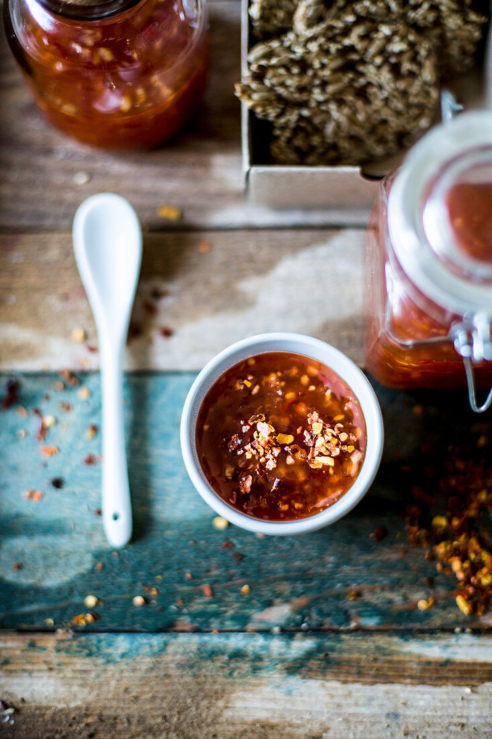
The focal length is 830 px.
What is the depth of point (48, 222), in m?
0.346
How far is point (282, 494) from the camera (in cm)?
28.9
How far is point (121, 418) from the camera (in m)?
0.326
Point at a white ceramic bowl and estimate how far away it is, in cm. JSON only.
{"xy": [307, 351], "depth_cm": 29.5}
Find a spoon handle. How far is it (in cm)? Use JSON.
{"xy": [115, 451], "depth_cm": 32.3}
